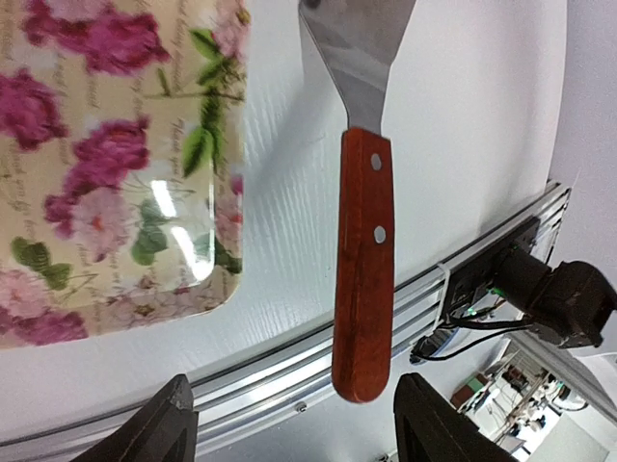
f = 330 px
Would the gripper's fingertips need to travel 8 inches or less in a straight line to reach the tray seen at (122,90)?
yes

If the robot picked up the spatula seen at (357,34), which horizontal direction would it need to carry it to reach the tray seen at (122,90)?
left

